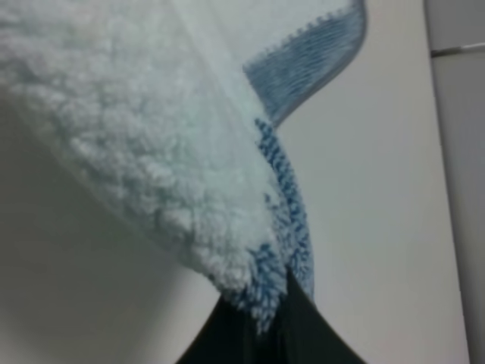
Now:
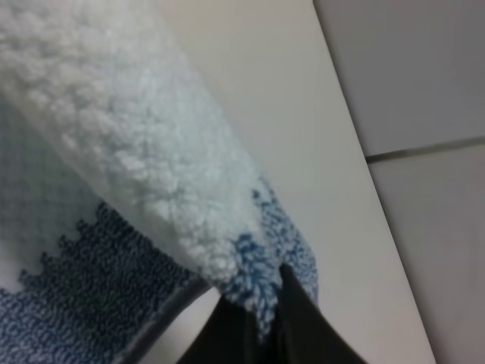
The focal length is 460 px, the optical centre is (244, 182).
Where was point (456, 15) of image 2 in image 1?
out of view
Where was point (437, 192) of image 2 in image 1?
out of view
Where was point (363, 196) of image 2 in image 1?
[421, 86]
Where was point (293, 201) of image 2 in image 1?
[369, 76]
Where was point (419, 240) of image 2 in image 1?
[463, 128]
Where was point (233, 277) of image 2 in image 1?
moved
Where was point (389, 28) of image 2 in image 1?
out of view
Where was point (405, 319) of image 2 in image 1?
[436, 196]
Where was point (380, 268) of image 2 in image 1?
[425, 150]
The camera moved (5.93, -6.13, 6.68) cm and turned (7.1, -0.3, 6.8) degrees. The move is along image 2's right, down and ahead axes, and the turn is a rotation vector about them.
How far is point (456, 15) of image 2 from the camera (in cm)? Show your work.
In image 1: out of view, so can't triangulate
Depth: about 24.7 cm
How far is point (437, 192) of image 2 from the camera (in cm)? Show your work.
In image 1: out of view, so can't triangulate
Depth: about 30.7 cm
